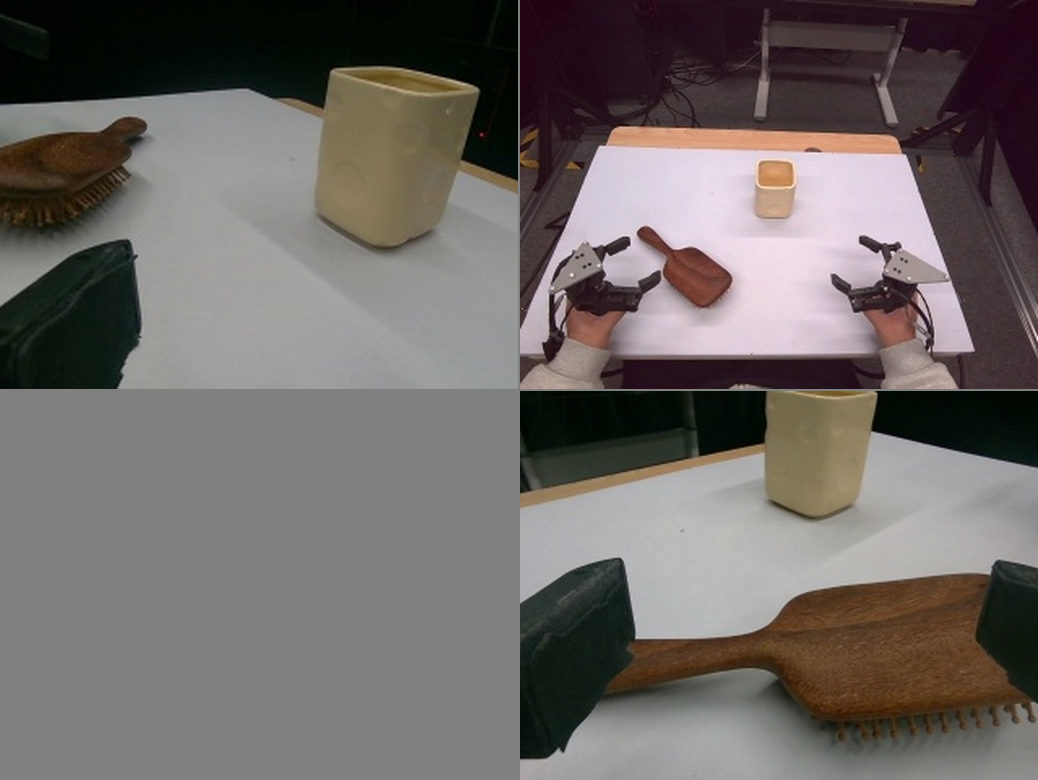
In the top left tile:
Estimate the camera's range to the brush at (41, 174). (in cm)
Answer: 24.5 centimeters
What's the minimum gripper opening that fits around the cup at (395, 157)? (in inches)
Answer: 3.8 inches
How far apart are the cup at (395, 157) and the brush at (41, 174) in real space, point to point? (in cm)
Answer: 21.3 centimeters
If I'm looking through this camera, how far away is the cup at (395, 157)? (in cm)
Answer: 25.1 centimeters
